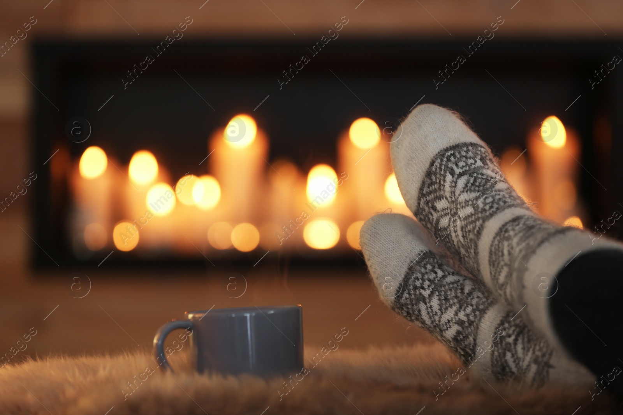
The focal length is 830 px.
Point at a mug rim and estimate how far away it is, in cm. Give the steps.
Location: (241, 309)
Opposite edges: (183, 313), (301, 305)
Span in pixels = √((301 − 183)² + (313 − 305)²) = 118 px
Physical span ≈ 9.0 cm
Distance = focal length × physical span ÷ span in pixels = 830 × 9.0 ÷ 118 = 63.3 cm
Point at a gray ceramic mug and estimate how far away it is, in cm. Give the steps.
Location: (240, 340)
Opposite edges: (154, 341), (301, 340)
Span in pixels = √((301 − 154)² + (341 − 340)²) = 147 px
Physical span ≈ 11.1 cm
Distance = focal length × physical span ÷ span in pixels = 830 × 11.1 ÷ 147 = 62.7 cm
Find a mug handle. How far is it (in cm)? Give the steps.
Location: (163, 337)
Opposite edges: (156, 359), (177, 320)
Span in pixels = √((177 − 156)² + (359 − 320)²) = 44 px
Physical span ≈ 3.4 cm
Distance = focal length × physical span ÷ span in pixels = 830 × 3.4 ÷ 44 = 64.1 cm
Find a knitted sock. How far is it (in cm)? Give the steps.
Location: (458, 309)
Opposite edges: (361, 232), (588, 383)
Span in pixels = √((588 − 361)² + (383 − 232)²) = 273 px
Physical span ≈ 25.1 cm
Distance = focal length × physical span ÷ span in pixels = 830 × 25.1 ÷ 273 = 76.3 cm
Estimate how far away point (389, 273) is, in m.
0.840
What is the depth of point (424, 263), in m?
0.828
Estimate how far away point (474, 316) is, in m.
0.730
